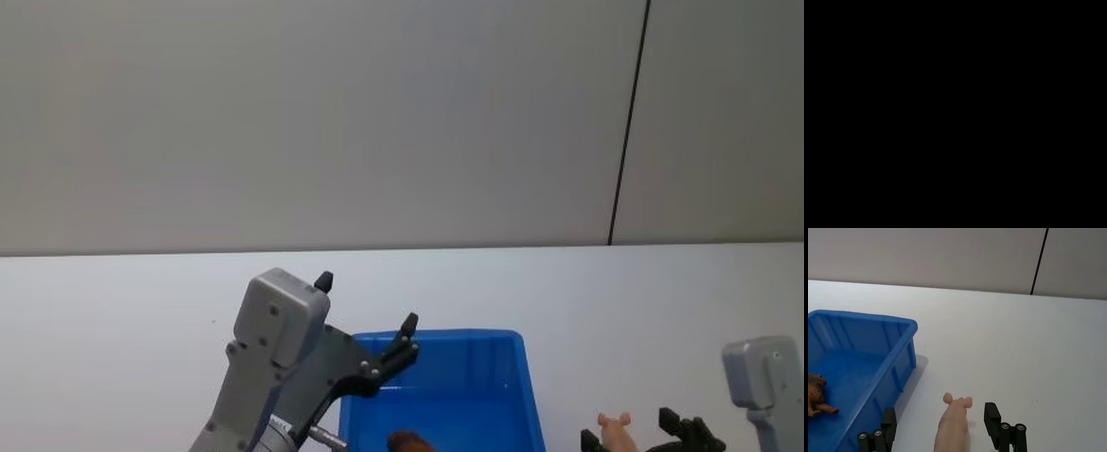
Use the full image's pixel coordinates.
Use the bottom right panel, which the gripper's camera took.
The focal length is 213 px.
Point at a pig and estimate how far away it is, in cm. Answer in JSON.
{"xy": [953, 428], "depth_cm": 19.6}
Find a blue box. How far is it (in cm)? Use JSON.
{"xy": [865, 316], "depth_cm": 30.2}
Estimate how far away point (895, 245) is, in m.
0.464
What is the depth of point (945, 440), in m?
0.187
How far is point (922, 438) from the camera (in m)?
0.239
